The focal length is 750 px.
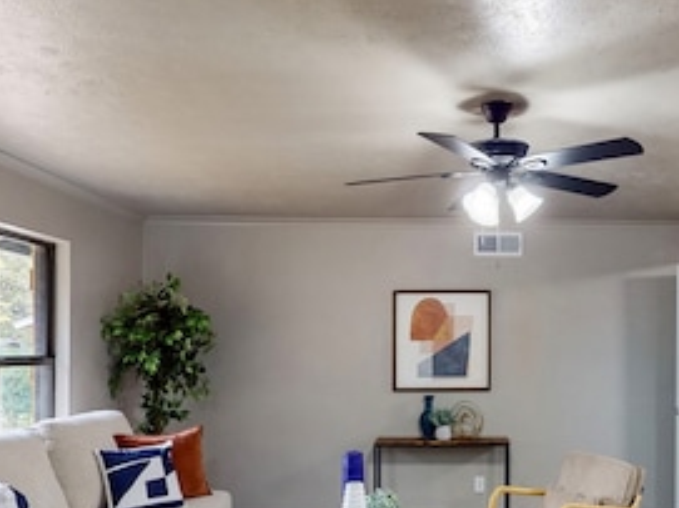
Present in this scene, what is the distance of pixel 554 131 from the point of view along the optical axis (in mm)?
3474

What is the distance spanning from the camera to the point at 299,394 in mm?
5925

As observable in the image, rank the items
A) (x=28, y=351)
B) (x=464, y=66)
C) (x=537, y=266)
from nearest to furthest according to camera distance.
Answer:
(x=464, y=66), (x=28, y=351), (x=537, y=266)

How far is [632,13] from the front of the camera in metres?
2.27

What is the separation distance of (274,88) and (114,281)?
121 inches

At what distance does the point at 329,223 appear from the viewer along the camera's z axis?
19.8 ft

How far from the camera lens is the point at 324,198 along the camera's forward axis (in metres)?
5.21

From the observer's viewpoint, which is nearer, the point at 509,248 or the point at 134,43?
the point at 134,43

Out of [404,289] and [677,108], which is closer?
[677,108]

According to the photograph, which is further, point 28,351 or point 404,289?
point 404,289

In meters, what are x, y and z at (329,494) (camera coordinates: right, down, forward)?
(-0.07, 1.89, 5.74)

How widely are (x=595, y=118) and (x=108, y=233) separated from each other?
12.1ft

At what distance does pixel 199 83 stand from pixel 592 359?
154 inches

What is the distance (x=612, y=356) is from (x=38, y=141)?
4.22 metres

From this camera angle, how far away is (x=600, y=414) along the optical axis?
18.5 ft

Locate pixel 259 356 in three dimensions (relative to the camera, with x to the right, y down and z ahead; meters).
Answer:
(-0.61, 0.83, 6.00)

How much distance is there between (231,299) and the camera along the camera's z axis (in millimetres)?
6082

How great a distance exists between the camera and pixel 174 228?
622 cm

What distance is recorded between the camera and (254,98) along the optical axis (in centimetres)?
324

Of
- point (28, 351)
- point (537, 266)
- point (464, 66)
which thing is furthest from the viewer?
point (537, 266)

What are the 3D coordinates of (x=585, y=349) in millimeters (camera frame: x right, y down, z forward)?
(1965, 757, 5727)

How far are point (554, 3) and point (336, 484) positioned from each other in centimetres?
436

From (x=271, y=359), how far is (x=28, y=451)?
2.40 metres
